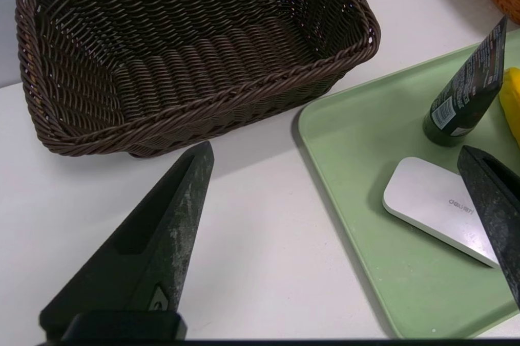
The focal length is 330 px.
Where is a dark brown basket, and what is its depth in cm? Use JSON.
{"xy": [196, 116], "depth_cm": 26.0}
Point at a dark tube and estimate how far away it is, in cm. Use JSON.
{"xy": [469, 87], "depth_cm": 27.9}
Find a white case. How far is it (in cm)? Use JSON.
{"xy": [438, 204], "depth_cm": 29.7}
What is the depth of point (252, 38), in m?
0.405
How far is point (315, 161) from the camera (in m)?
0.339
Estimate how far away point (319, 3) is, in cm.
36.0
